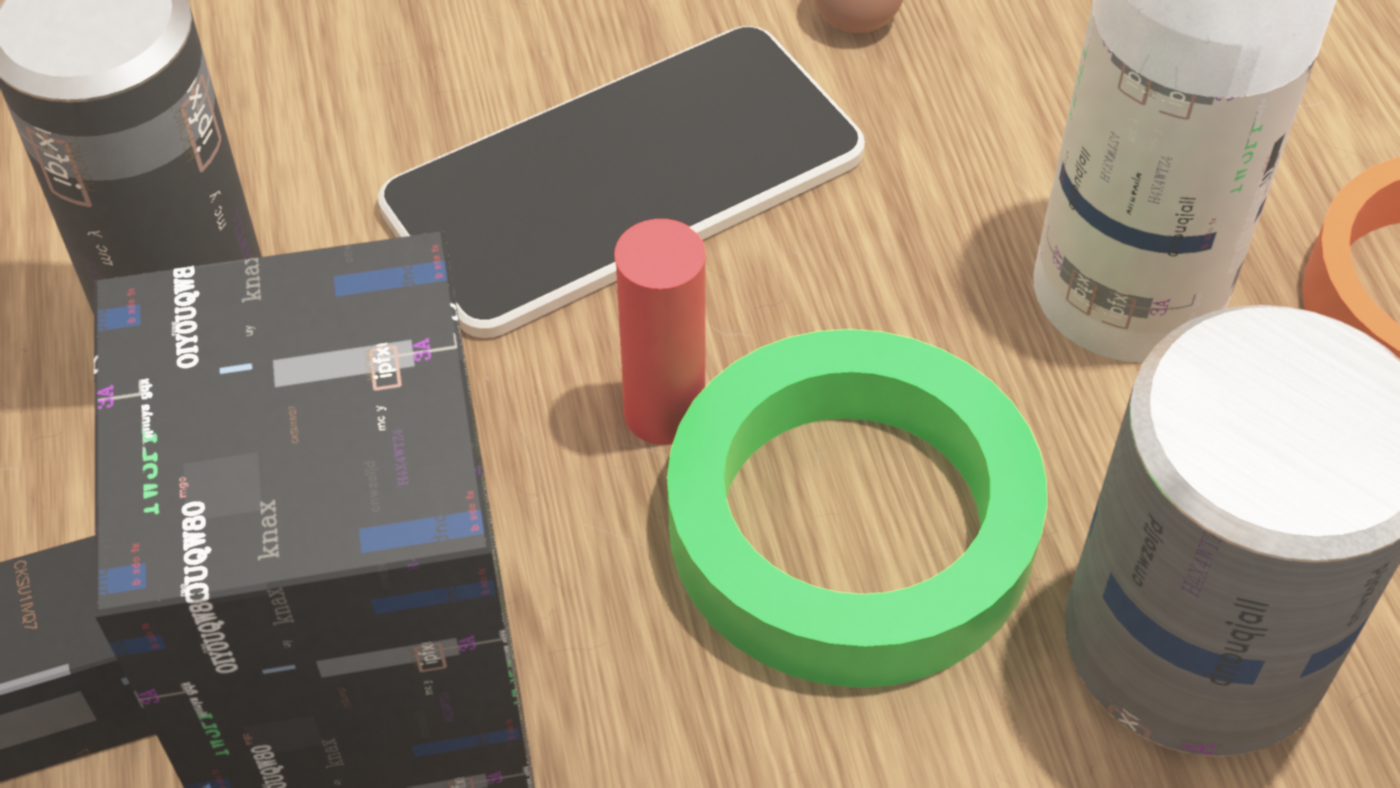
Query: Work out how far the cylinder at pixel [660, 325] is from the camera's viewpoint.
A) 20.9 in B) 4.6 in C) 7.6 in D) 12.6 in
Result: A
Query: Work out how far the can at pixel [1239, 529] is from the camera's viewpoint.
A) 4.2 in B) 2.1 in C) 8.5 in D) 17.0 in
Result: D
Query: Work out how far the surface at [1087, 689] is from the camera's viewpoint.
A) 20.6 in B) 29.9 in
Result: A
